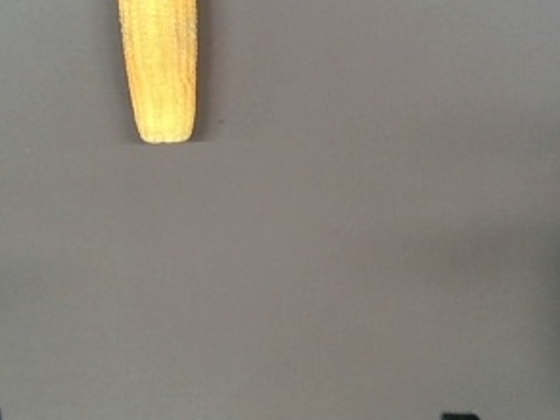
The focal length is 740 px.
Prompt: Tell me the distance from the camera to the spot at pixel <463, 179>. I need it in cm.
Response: 54.9

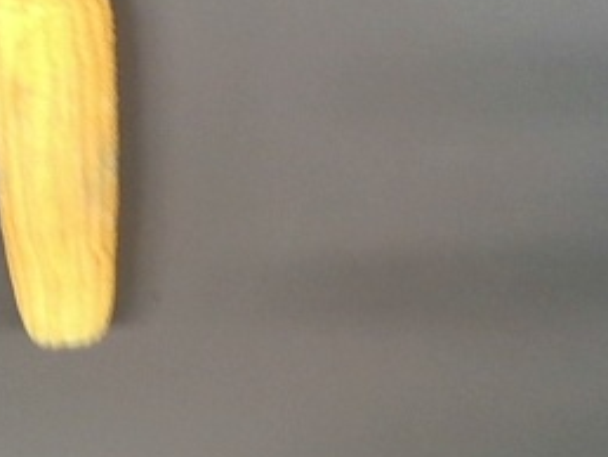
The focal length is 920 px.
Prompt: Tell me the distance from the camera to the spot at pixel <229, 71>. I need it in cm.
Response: 38.1

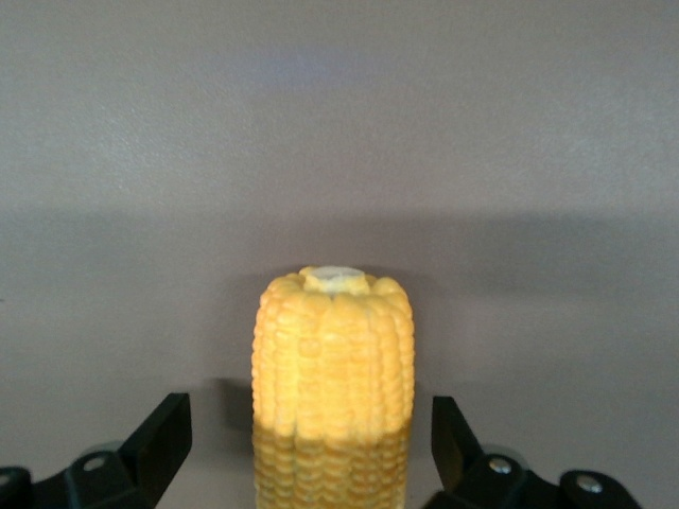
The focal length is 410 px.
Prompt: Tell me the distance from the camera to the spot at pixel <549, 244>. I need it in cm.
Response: 14.6

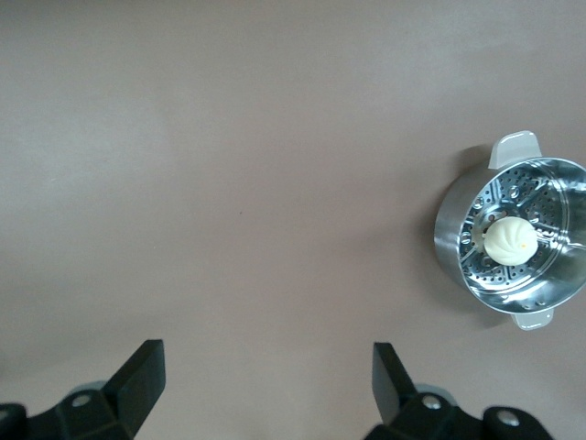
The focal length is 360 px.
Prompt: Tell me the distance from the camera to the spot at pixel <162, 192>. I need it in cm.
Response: 53.2

